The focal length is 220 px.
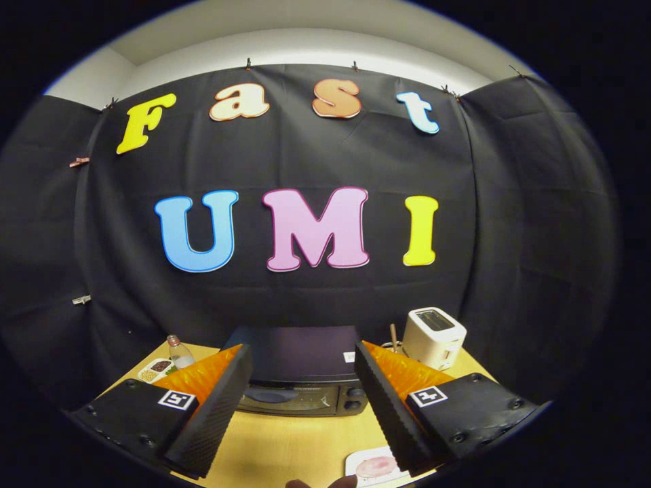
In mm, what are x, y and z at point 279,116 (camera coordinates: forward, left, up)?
(657, 157, 537)

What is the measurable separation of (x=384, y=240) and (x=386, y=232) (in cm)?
3.4

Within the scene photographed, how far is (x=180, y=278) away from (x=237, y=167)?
518mm

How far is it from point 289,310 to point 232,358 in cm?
67.6

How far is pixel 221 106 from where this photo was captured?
2.012 feet

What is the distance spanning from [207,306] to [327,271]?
18.88 inches

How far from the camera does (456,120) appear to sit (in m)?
0.750

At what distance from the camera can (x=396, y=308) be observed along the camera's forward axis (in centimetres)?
80.5

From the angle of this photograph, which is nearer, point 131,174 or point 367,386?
point 367,386

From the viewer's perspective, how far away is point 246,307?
72.9 centimetres

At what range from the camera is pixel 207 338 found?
0.724m

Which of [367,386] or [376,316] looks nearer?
[367,386]

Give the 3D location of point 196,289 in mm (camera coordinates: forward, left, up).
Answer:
(695, 477, -196)

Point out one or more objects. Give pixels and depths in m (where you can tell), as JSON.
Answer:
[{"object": "toaster oven", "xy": [299, 373]}, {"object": "white toaster", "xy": [433, 337], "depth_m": 0.516}, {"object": "wooden table", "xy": [279, 448]}, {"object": "small bottle", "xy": [179, 350]}]

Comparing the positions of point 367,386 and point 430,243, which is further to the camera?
point 430,243

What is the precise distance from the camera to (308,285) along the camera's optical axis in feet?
2.455

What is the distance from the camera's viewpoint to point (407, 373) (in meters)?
0.091

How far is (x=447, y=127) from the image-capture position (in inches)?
29.46
